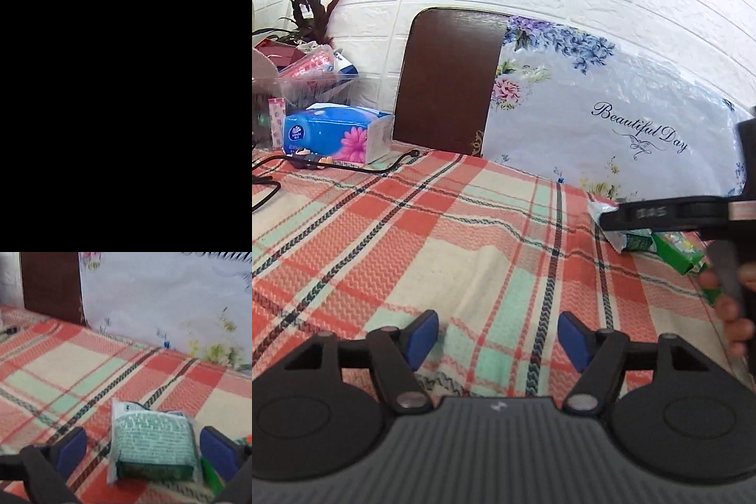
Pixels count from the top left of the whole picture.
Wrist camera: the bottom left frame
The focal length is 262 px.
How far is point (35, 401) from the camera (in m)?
0.231
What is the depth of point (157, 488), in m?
0.161
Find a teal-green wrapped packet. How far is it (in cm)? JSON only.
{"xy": [153, 445], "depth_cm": 15.6}
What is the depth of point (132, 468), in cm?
15.5
